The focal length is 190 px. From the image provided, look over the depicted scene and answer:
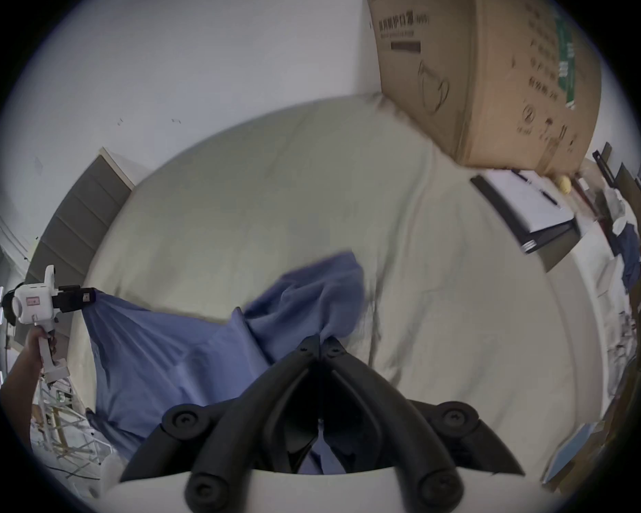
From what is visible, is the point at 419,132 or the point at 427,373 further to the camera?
the point at 419,132

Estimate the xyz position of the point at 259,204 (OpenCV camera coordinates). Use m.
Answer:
(-0.105, -0.090, 0.320)

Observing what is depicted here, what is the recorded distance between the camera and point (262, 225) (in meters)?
0.29

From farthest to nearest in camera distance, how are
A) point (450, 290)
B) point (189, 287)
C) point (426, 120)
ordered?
point (426, 120) > point (189, 287) > point (450, 290)

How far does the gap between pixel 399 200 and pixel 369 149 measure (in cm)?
16.0

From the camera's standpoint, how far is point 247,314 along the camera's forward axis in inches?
8.48

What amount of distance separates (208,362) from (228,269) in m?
0.13

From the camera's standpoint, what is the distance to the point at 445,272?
7.73 inches

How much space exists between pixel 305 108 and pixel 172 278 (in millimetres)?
705

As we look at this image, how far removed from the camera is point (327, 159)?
0.35 meters

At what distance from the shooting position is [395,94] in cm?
47.8

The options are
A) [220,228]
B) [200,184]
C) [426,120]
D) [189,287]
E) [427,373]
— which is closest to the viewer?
[427,373]

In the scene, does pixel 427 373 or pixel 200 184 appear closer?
pixel 427 373

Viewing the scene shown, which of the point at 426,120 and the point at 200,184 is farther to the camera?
the point at 200,184

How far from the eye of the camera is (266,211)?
0.31 metres

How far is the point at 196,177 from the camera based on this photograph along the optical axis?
0.47 metres

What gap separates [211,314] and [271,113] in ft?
2.60

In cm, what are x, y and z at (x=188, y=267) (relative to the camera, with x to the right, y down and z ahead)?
(-22.5, 1.9, 28.4)

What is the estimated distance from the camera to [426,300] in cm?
18.7

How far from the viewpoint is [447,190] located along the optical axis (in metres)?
0.26

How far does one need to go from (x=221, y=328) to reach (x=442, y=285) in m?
0.27

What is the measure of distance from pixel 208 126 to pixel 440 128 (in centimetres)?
93.8

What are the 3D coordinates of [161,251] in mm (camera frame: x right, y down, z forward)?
(-345, -12, 332)
